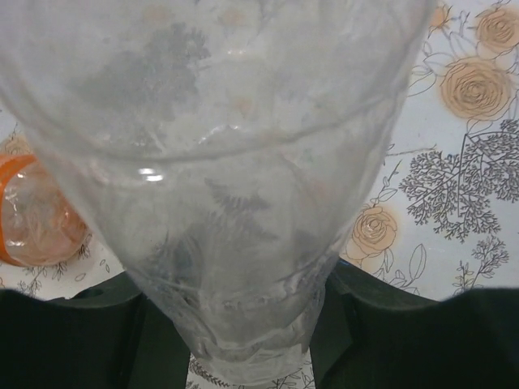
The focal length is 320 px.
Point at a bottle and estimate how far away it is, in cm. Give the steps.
Pixel: (42, 230)
Endpoints: (44, 168), (44, 265)
Size in pixels = 265 − 168 = 97 px
Physical size ≈ 5.2 cm
Depth = focal length × physical size / size in pixels = 320 × 5.2 / 97 = 17.2 cm
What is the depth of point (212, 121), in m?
0.200
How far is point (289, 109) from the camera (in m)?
0.202
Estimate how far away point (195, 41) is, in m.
0.208
